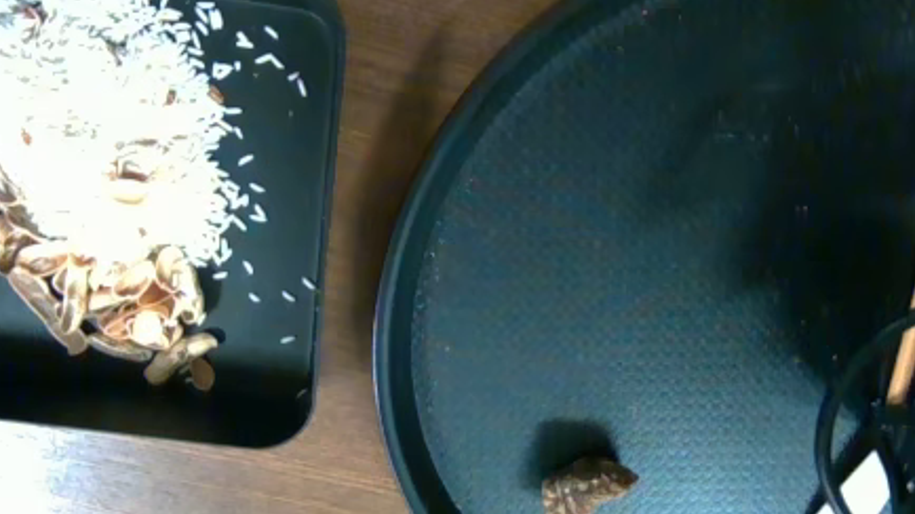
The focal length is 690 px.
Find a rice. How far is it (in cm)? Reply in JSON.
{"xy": [72, 81], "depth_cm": 26.8}
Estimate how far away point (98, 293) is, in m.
0.291
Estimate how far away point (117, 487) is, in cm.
33.4
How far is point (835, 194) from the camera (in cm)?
30.3
